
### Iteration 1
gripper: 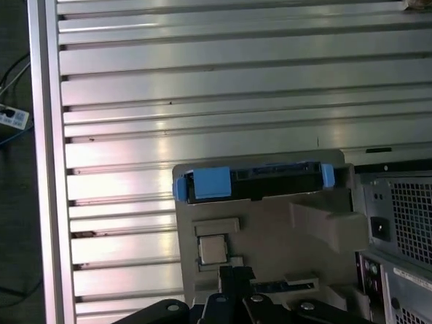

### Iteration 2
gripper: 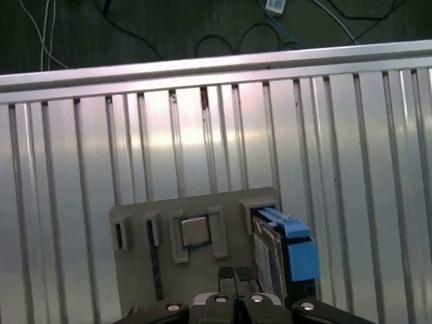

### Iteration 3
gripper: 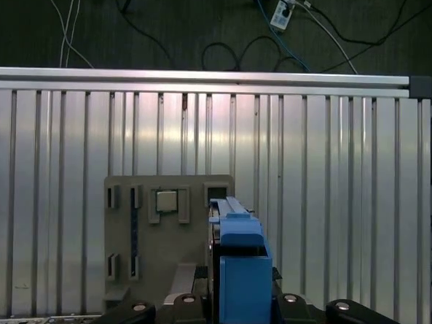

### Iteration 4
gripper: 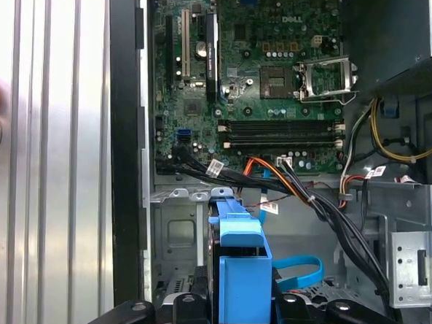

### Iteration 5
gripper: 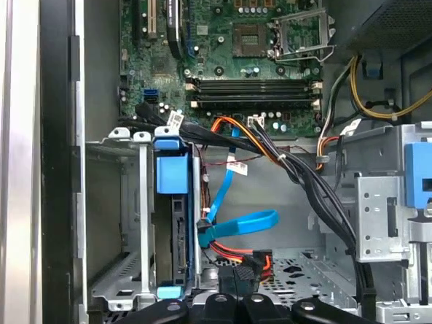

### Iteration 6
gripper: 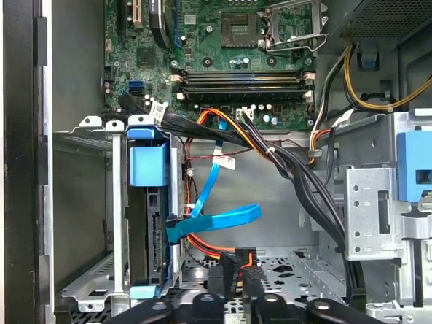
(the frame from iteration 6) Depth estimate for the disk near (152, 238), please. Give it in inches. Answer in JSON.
{"estimate_in": 7.7}
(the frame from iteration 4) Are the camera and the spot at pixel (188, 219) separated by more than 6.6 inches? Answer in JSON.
{"estimate": true}
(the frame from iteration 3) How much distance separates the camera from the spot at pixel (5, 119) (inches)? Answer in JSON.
{"estimate_in": 18.5}
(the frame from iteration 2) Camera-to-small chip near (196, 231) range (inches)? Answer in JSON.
{"estimate_in": 13.5}
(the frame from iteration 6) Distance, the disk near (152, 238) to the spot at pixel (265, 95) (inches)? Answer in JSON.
{"estimate_in": 7.8}
